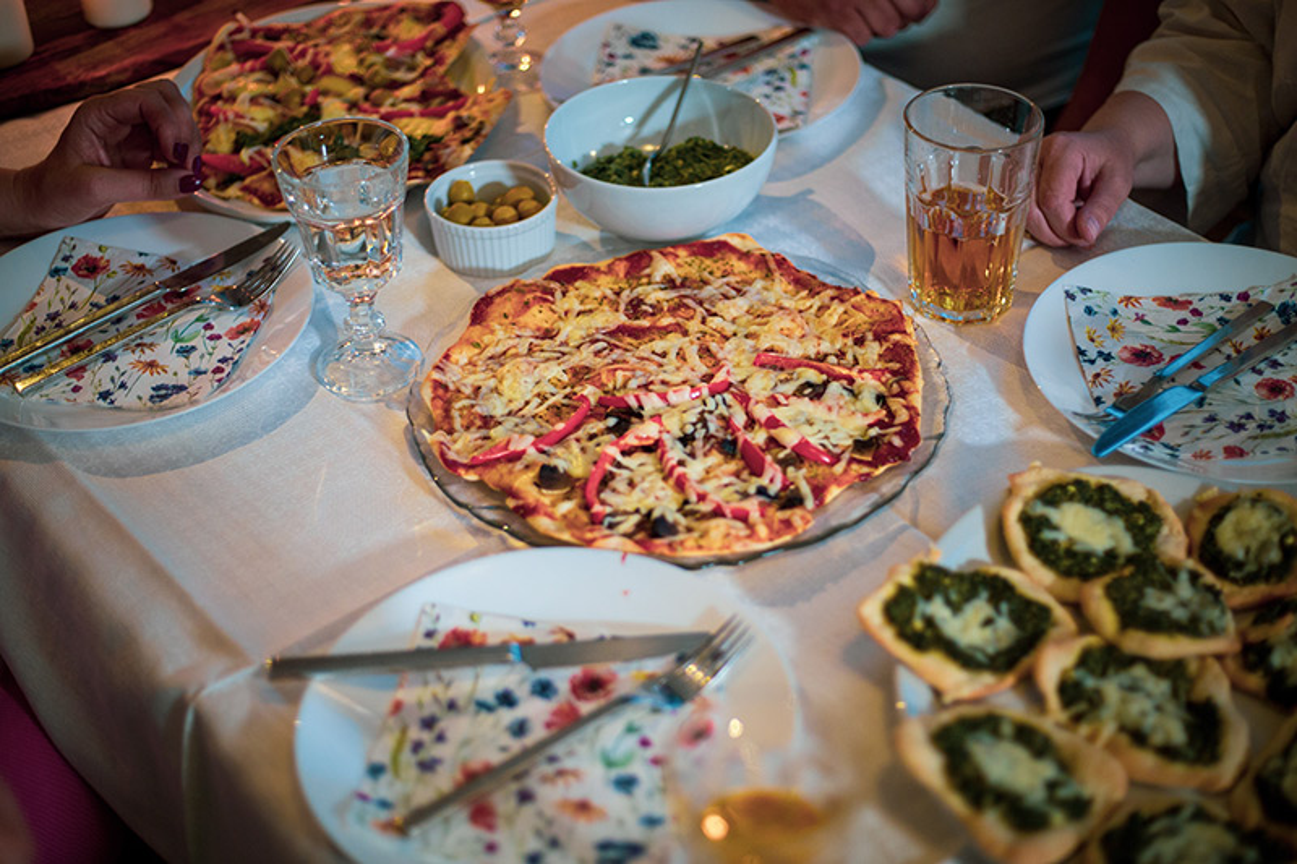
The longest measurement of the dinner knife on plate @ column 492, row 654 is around 22 cm.
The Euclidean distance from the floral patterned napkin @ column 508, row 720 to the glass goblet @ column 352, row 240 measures 35 cm.
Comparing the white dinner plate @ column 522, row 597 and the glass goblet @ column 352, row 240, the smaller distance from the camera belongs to the white dinner plate.
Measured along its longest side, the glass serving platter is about 29 cm.
